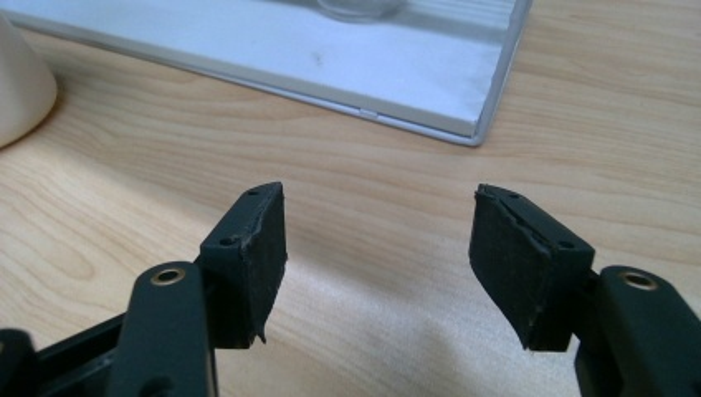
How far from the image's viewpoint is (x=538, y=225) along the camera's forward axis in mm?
80

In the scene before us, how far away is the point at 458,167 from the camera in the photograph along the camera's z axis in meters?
0.171

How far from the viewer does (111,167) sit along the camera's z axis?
184mm

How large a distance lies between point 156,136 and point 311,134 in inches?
3.42

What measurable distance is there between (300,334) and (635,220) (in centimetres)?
14.4

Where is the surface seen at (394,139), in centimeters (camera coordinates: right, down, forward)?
(2.3, -3.1, 18.5)

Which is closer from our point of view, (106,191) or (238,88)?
(106,191)

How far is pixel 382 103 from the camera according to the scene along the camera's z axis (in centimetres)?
18.1

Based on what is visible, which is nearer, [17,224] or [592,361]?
[592,361]

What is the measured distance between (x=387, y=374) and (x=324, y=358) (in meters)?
0.022

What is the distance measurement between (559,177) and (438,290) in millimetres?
83

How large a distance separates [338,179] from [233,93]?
9.7cm

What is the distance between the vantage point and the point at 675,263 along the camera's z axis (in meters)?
0.136

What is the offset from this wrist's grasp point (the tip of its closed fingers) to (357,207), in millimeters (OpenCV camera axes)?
(-5, -5, 48)

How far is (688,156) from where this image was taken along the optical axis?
16.8cm

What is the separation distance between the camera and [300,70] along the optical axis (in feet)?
0.650

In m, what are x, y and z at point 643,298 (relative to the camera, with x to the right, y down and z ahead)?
(0.051, 0.017, 0.062)

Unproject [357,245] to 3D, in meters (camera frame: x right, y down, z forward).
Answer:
(0.004, 0.019, 0.149)

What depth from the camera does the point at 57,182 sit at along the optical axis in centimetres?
18.0

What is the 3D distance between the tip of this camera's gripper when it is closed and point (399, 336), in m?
0.043

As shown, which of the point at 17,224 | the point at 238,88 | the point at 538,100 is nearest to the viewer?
the point at 17,224

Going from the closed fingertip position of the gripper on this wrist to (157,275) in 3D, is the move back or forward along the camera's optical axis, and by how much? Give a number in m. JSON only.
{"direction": "back", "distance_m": 0.043}

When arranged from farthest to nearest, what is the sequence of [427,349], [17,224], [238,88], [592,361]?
1. [238,88]
2. [17,224]
3. [427,349]
4. [592,361]

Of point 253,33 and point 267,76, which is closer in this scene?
point 267,76

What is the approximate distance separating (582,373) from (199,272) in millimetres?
78

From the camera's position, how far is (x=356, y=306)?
0.133 metres

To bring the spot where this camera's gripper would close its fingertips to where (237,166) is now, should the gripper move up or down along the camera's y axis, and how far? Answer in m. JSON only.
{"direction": "up", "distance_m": 0.025}
